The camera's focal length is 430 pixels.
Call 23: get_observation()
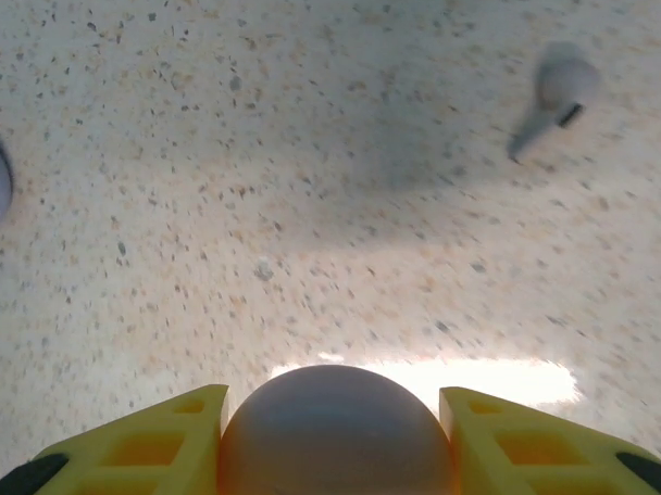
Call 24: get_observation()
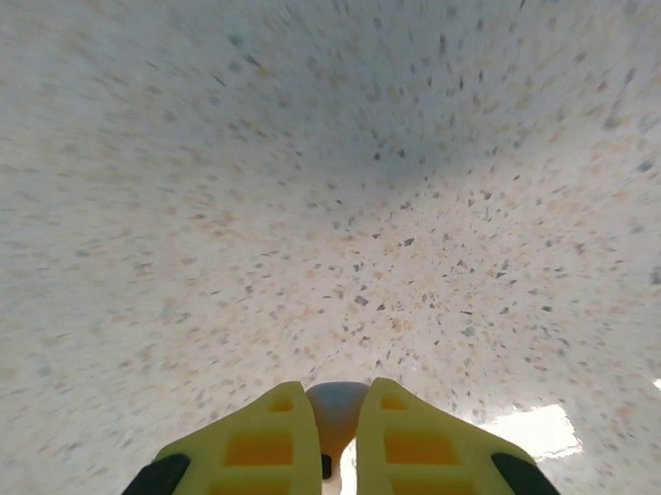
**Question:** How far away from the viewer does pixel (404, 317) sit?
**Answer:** Looks like 0.157 meters.

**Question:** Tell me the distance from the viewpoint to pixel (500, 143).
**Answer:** It's roughly 0.141 meters from the lens.

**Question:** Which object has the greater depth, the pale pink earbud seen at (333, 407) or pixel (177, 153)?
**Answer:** The farther one is pixel (177, 153).

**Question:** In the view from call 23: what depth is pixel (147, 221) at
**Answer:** The camera is 0.176 meters from pixel (147, 221).

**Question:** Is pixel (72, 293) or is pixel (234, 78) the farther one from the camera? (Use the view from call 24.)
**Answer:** pixel (72, 293)

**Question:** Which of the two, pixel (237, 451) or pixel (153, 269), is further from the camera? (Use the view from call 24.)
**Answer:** Probably pixel (153, 269).

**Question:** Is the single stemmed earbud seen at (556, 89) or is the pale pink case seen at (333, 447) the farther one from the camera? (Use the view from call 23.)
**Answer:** Probably the single stemmed earbud.

